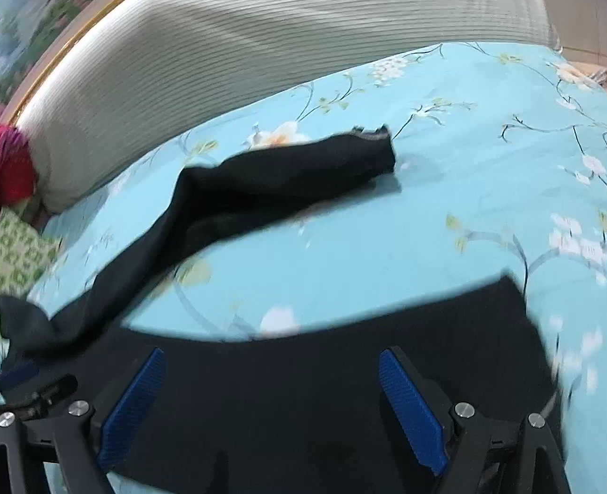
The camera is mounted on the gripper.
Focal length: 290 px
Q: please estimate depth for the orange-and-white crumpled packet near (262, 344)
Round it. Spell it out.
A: not visible
Q: Any pants in view? True or false?
A: true
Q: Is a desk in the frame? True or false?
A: false
